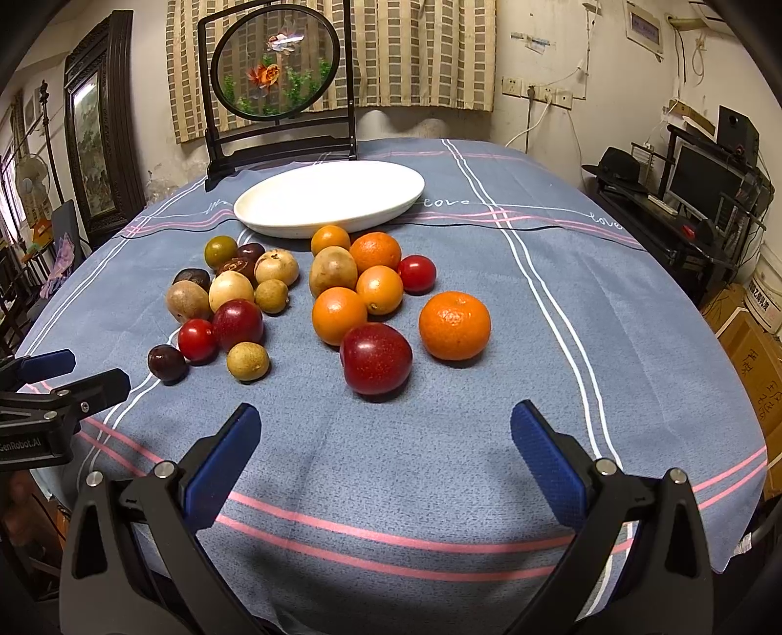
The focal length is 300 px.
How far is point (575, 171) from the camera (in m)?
1.098
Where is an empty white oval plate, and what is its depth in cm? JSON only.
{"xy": [333, 196], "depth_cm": 40.5}
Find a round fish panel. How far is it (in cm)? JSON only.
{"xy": [279, 74], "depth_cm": 46.0}
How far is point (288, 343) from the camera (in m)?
0.204
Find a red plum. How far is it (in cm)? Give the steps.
Position in the image: (375, 359)
Edge pixels: (367, 322), (386, 394)
Size in pixels = √((386 - 367)² + (394 - 322)²) = 74 px
Actual size ≈ 4.1 cm
Distance from the camera = focal length × actual size / size in pixels = 300 × 4.1 / 74 = 16.6 cm
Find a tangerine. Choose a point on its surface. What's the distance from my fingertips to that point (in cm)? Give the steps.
Where the fingertips would meet: pixel (390, 401), depth ≈ 12.9 cm
Tangerine: pixel (455, 325), depth ≈ 17.0 cm
Ahead = object depth - fingertip depth = 17.0 - 12.9 = 4.1 cm
Right of the fingertips ≈ 3.8 cm
Down from the fingertips ≈ -3.2 cm
Straight-line distance = √(ahead² + right² + down²) = √(4.1² + 3.8² + (-3.2)²) = 6.4 cm
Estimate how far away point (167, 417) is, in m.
0.148
